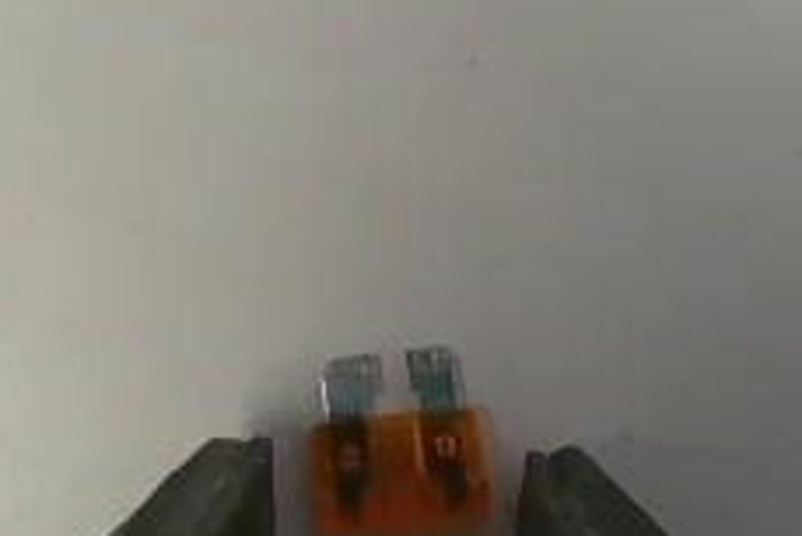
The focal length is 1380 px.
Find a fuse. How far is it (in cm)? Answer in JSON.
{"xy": [390, 471], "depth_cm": 15.1}
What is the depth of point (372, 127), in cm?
15.2
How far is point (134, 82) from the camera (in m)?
0.151
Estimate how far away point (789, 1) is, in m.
0.152
